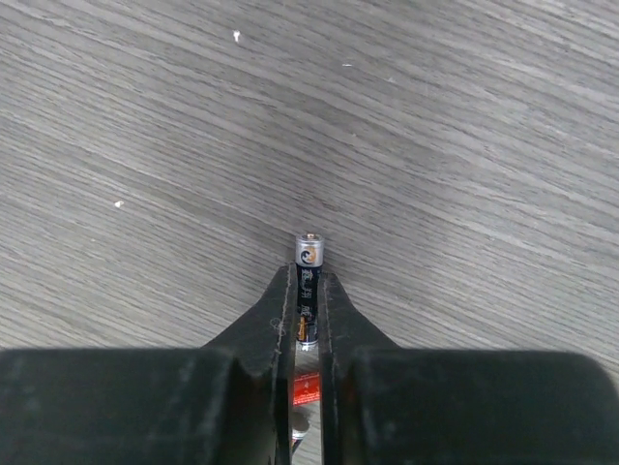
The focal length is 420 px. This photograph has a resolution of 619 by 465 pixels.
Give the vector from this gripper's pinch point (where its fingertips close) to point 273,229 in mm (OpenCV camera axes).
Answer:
(-12, -19, 0)

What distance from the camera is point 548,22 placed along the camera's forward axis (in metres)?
0.123

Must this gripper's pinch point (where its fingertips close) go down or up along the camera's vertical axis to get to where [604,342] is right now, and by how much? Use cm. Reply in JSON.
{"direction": "down", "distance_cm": 2.2}

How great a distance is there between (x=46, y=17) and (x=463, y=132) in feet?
0.468

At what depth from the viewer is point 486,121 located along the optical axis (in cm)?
13.2

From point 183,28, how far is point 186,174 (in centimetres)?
4.7

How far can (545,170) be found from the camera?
0.134m

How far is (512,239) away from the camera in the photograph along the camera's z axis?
5.54 inches

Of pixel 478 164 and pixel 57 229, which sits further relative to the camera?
pixel 57 229

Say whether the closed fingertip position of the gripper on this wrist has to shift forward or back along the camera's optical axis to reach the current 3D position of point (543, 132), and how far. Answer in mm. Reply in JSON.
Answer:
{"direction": "back", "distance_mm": 18}

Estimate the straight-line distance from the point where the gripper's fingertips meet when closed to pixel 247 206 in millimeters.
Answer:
34

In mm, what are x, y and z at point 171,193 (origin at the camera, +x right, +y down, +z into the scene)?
(-49, -14, 151)

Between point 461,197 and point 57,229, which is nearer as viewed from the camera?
point 461,197

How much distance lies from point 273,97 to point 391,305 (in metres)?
0.084

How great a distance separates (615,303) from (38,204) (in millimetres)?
212

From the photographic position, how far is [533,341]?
0.491 feet

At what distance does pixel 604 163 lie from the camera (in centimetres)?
13.1

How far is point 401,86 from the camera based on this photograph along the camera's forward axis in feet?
0.434

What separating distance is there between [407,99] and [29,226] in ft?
0.482

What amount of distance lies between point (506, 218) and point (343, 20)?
83 mm

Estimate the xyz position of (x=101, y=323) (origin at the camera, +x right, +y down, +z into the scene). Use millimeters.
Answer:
(-84, 36, 169)

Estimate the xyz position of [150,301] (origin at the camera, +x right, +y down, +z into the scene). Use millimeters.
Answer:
(-62, 27, 163)

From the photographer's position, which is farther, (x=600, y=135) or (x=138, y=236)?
(x=138, y=236)

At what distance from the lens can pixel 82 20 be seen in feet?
0.454

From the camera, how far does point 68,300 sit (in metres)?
0.168
